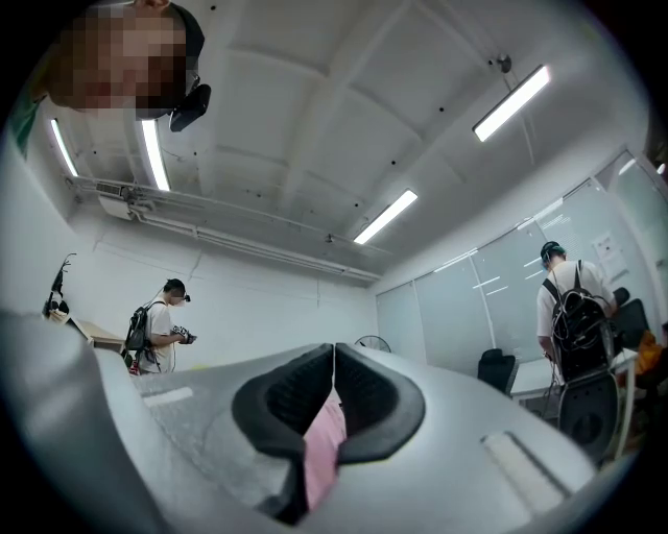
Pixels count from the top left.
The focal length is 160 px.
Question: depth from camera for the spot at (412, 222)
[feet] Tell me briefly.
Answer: Estimated at 10.6 ft.

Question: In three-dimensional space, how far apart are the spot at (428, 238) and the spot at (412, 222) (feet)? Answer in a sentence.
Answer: It's about 2.0 ft.

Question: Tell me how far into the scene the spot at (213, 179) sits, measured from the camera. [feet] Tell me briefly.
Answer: Roughly 7.8 ft.

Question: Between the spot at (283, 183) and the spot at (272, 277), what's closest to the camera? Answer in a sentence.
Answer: It looks like the spot at (283, 183) is nearer.

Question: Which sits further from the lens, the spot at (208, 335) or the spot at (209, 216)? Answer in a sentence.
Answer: My answer is the spot at (209, 216).

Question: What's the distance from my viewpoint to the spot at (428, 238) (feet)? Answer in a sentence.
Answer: I'd estimate 9.3 ft.

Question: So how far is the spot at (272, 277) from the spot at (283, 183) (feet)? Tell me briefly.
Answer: Around 6.2 ft.

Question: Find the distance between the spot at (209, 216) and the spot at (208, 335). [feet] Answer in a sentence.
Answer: That's roughly 7.8 ft.

